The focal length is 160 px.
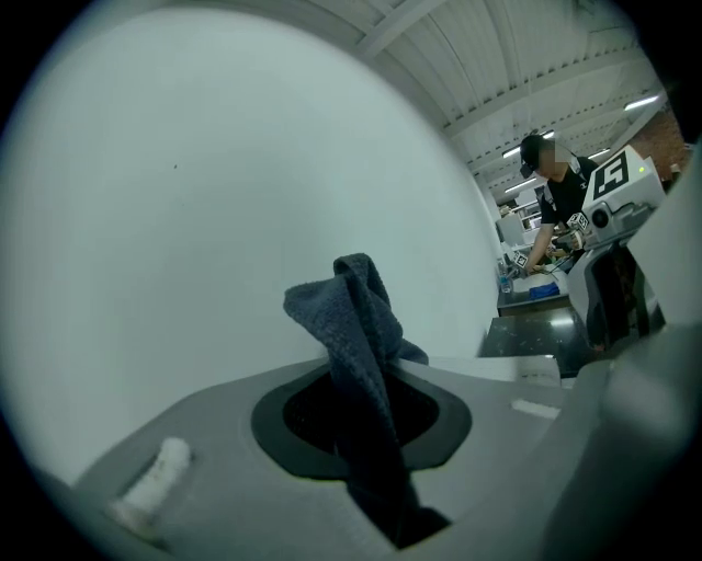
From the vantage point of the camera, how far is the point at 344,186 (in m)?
0.185

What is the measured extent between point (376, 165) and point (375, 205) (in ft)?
0.323

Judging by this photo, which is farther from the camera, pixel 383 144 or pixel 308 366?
pixel 383 144

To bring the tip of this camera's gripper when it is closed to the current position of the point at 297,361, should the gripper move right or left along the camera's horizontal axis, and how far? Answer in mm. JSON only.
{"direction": "left", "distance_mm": 47}

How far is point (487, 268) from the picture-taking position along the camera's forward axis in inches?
28.10

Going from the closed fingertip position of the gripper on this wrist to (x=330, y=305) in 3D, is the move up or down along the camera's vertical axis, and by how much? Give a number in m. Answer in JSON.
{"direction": "up", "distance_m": 0.041}

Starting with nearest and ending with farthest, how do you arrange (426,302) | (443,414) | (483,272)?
(443,414) < (426,302) < (483,272)

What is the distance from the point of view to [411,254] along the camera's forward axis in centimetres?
24.2

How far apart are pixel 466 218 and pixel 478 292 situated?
0.360 metres

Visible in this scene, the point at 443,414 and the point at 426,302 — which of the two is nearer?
the point at 443,414

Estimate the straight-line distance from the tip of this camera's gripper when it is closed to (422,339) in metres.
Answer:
0.140

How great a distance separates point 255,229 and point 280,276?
0.040m

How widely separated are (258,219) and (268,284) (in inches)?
1.99

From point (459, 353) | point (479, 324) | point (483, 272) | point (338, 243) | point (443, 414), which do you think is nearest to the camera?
point (443, 414)

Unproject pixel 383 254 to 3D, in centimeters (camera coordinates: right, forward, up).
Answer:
(3.7, 19.9, 2.9)

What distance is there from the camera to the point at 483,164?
8.528 ft

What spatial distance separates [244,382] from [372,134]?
424 mm

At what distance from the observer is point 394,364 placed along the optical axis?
0.298 feet

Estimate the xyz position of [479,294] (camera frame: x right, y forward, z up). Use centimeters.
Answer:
(43.1, 48.2, -5.4)

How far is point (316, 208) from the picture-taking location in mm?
150

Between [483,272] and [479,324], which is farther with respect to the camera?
[483,272]

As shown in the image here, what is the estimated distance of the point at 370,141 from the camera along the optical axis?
263 millimetres

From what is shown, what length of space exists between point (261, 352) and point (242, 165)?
0.486ft

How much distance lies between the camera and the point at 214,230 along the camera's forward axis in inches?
3.50

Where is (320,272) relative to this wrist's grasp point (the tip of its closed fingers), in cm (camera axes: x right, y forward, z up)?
(-3.5, 2.7, 5.8)

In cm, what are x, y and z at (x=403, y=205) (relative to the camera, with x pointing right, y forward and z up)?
(8.7, 26.7, 12.7)

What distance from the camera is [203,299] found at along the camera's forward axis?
78mm
